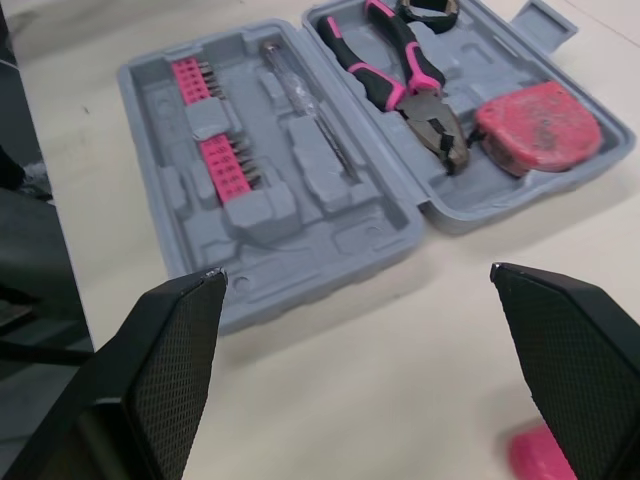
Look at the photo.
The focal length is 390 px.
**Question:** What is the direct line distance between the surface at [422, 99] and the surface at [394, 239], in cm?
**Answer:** Somewhere around 9.8 cm.

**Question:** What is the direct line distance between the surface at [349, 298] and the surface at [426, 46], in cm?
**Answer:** Somewhere around 17.7 cm.

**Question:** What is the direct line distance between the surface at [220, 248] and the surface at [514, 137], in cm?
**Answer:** Somewhere around 16.1 cm.

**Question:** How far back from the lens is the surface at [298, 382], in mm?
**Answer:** Depth: 167 mm.

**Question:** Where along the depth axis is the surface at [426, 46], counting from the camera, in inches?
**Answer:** I'd say 10.0 in.

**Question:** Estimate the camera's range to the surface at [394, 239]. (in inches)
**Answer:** 7.0 in.

